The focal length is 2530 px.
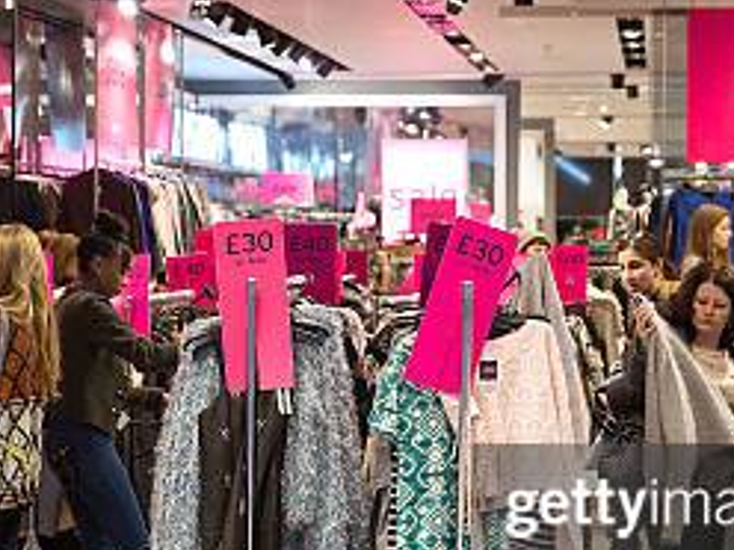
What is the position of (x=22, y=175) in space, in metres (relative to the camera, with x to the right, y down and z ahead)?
(-2.32, -0.67, 17.02)

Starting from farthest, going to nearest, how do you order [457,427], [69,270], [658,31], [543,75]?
1. [543,75]
2. [658,31]
3. [69,270]
4. [457,427]

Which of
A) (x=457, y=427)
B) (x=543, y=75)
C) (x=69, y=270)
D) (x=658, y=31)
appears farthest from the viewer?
(x=543, y=75)

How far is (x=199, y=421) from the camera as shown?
23.7 feet

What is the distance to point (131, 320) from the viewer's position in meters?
9.59

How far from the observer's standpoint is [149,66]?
19900mm

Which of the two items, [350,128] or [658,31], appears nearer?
[658,31]

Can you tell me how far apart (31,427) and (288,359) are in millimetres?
1114

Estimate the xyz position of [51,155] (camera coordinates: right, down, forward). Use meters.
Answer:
(-2.21, -0.84, 17.68)

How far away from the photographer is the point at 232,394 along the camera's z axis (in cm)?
717

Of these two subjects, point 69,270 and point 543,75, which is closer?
point 69,270

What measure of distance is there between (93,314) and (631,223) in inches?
382

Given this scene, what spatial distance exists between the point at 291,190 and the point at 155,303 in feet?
35.3

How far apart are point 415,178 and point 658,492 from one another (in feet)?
52.5

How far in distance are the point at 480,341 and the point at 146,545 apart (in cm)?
196

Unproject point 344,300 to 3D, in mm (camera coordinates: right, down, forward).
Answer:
(-77, 87, 8720)

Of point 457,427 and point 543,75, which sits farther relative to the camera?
point 543,75

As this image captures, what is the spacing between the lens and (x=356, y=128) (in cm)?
2752

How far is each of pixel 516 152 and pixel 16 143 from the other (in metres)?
10.4

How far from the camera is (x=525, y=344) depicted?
23.3ft

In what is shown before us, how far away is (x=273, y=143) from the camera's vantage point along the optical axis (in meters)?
26.4

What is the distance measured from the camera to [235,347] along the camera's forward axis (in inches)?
280

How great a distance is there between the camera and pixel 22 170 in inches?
679
